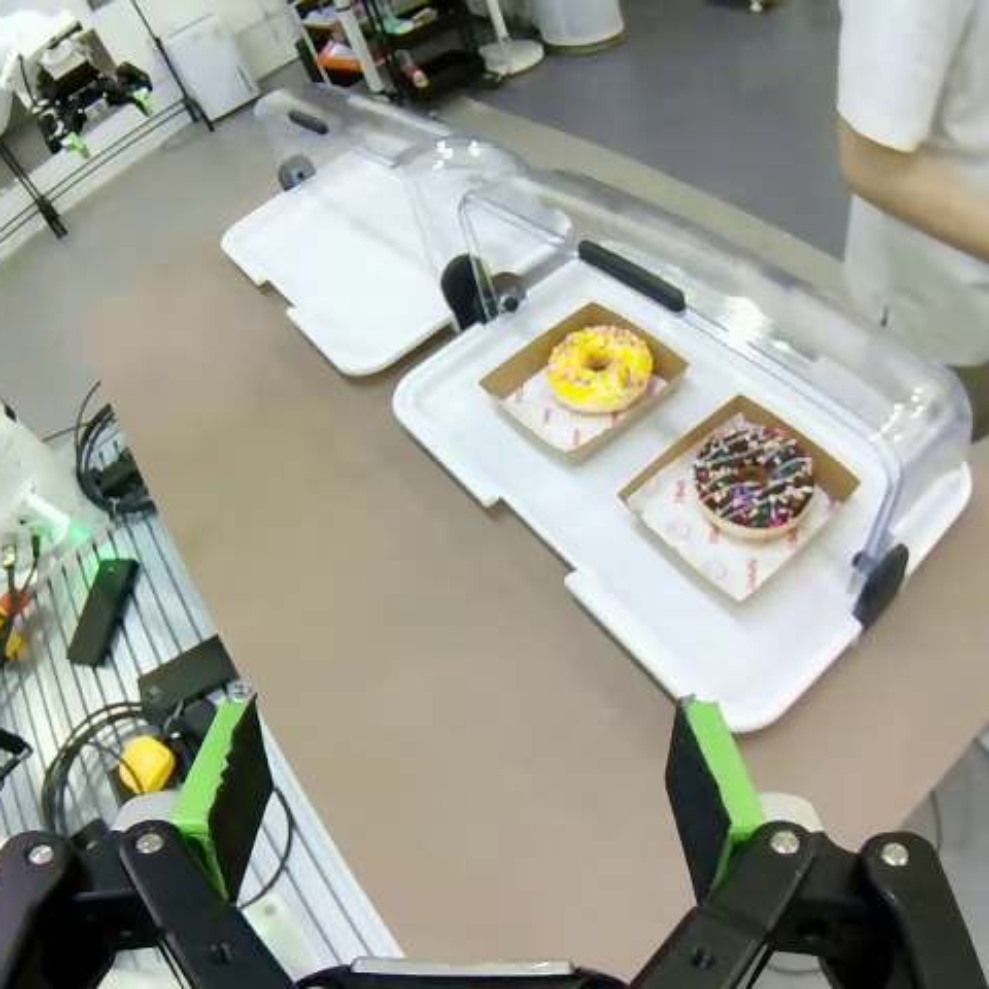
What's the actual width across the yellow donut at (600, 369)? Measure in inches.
3.6

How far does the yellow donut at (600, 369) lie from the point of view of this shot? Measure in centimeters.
64.6

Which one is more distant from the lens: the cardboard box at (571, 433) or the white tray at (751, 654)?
cardboard box

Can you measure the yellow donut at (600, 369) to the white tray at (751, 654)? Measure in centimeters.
28.9

